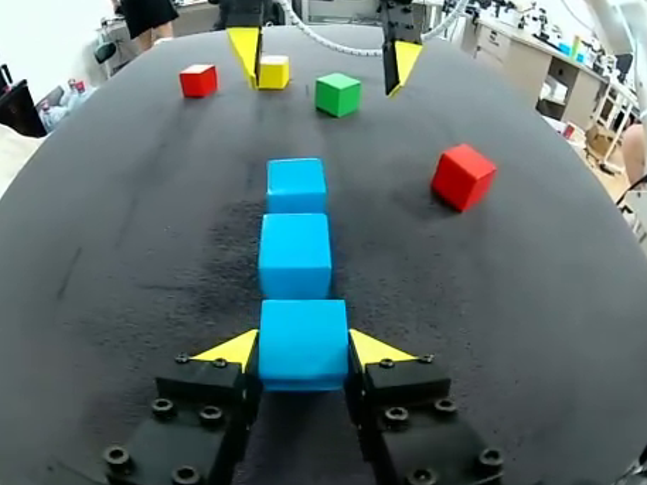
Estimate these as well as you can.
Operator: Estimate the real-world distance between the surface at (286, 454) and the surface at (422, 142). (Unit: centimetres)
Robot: It's about 24.4 cm.
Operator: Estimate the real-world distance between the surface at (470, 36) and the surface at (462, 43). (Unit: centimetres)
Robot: It's about 14.4 cm.
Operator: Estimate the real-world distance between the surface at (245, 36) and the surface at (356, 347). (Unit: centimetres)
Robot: It's about 17.8 cm.
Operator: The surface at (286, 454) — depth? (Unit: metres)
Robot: 0.099 m or so.
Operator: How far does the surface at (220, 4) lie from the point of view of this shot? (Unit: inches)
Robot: 50.5 in from the camera.
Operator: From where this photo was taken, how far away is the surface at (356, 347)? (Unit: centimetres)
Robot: Somewhere near 9.3 cm.
